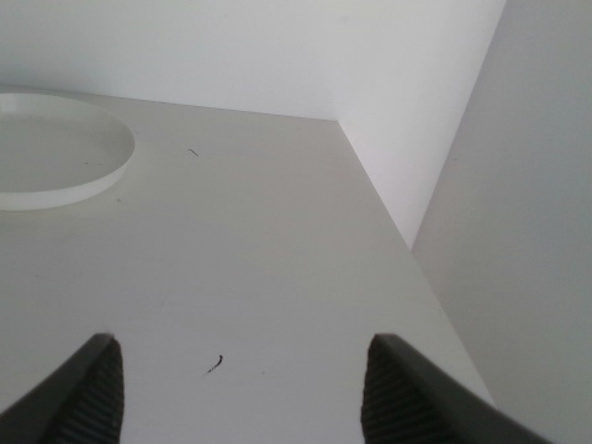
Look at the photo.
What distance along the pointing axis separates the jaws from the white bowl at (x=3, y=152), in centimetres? Looks like 37 centimetres.
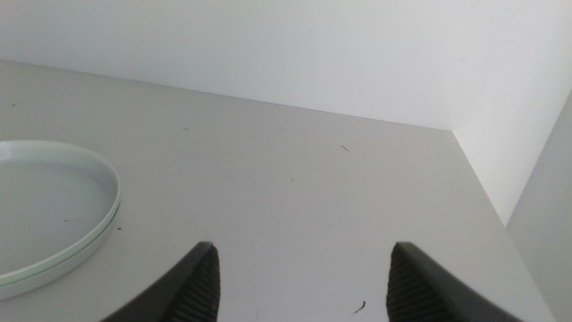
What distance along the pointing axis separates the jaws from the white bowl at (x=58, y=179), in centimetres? Looks like 26 centimetres.
